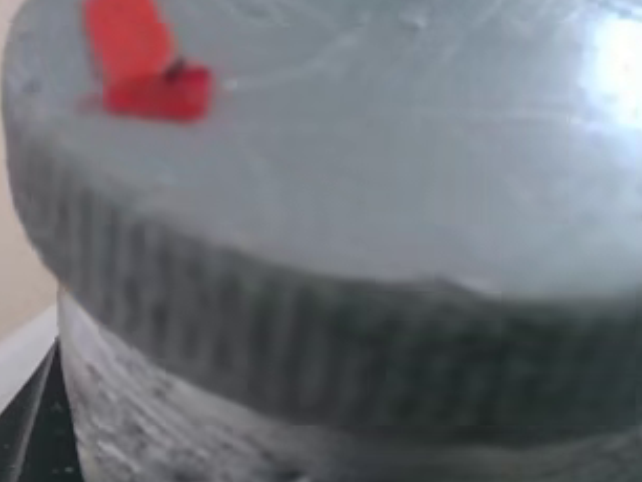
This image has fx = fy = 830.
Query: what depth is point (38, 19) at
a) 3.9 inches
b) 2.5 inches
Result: b
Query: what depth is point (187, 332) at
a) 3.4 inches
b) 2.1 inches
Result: b
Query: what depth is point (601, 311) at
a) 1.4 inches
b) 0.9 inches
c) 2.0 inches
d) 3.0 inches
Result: c
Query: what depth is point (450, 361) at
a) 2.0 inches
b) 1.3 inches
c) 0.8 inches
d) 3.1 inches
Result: a
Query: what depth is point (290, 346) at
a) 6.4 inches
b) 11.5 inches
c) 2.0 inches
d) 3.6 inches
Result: c
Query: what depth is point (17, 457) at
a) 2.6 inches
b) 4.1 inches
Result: a
